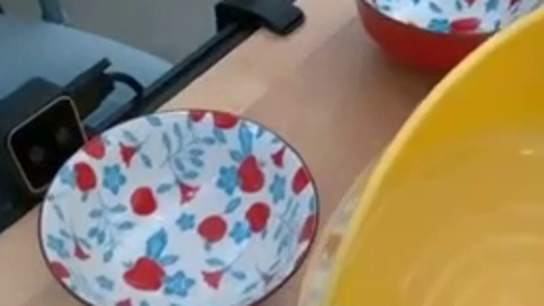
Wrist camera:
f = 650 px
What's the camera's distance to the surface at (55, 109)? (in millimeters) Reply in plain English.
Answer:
Somewhere near 328 mm.
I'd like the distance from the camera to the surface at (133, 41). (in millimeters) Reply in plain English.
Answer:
Estimated at 1967 mm.
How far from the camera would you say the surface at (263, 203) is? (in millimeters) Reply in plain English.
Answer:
Estimated at 312 mm.
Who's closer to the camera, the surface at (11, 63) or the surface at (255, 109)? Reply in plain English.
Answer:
It looks like the surface at (255, 109) is nearer.
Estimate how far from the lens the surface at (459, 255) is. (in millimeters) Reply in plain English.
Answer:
Looks like 133 mm.
